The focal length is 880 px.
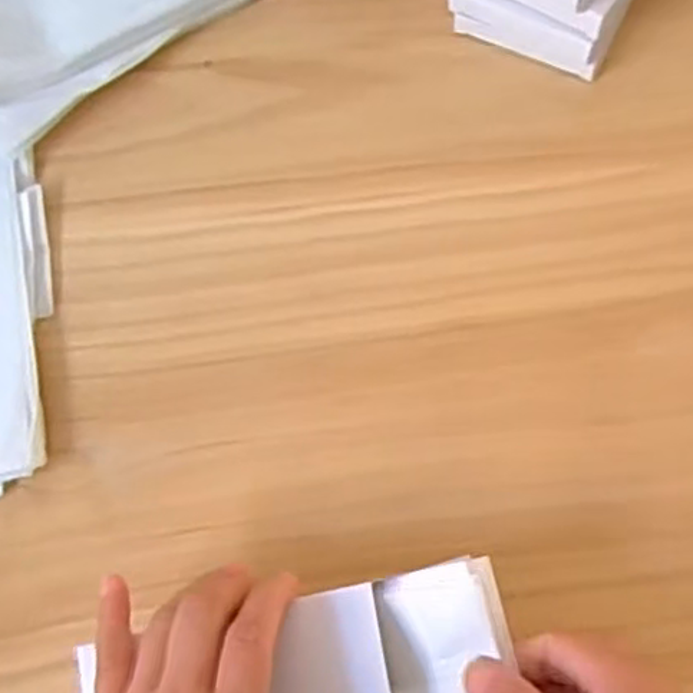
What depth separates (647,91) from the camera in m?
0.49

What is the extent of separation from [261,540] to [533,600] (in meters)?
0.13

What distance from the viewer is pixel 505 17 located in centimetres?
48.3

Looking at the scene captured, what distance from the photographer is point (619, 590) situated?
39.7cm

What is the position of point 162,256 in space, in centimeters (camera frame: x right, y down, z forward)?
(-9.9, -4.9, 49.1)

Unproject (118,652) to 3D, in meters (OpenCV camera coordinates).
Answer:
(-0.089, 0.121, 0.354)

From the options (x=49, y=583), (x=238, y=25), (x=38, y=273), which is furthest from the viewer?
(x=238, y=25)

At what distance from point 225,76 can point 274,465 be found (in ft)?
0.78

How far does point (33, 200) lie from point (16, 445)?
140 millimetres

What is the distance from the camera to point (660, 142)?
1.578 ft

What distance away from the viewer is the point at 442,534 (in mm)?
427

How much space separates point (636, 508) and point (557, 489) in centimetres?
3.8

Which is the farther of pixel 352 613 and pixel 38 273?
pixel 38 273

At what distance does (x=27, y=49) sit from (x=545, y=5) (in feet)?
0.93

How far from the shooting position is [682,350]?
1.426ft

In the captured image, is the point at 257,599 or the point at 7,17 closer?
the point at 257,599

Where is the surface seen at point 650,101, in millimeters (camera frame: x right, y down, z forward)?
(173, -139, 492)

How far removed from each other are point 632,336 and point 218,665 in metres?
0.26

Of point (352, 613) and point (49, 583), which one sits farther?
point (49, 583)

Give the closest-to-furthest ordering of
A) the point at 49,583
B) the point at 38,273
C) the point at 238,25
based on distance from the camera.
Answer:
the point at 49,583, the point at 38,273, the point at 238,25

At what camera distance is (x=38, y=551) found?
43.2cm

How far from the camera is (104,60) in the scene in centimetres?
51.4

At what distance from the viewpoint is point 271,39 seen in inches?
21.04
